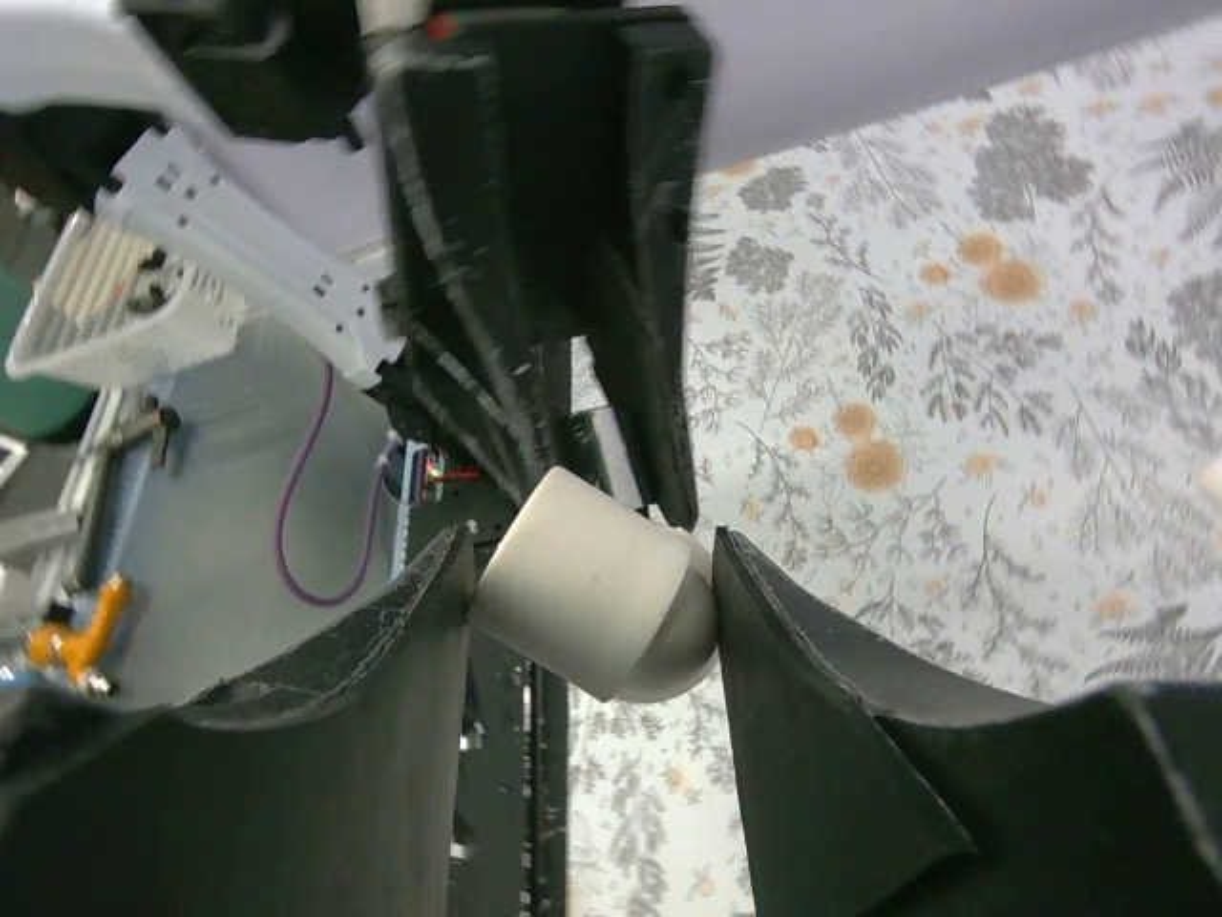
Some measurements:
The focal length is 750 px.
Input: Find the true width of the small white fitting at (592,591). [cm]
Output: Something like 3.1 cm.
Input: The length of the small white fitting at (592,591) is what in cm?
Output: It measures roughly 4.4 cm.
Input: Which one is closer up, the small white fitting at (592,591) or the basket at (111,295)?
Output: The nearer one is the small white fitting.
